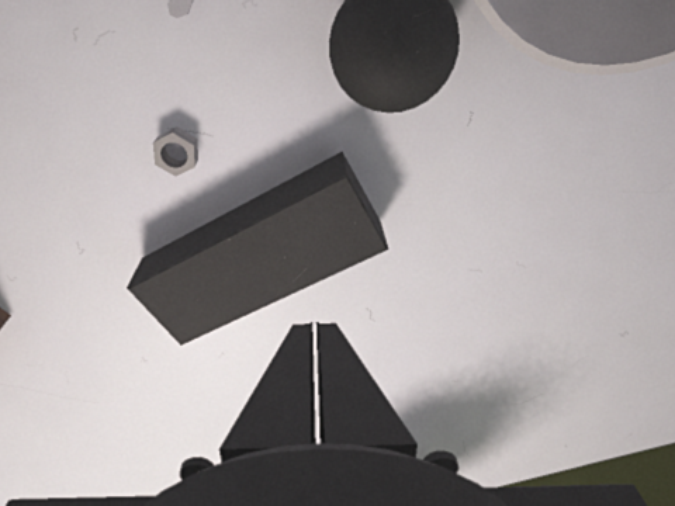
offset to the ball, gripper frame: right 2.4 cm, up 6.1 cm, forward 5.8 cm
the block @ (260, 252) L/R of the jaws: left
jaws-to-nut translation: left 5.8 cm, up 1.3 cm, forward 9.7 cm
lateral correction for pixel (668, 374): right 20.3 cm
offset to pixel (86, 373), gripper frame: left 12.4 cm, down 11.1 cm, forward 10.5 cm
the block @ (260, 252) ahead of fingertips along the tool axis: 7.7 cm
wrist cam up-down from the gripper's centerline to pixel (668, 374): down 11.6 cm
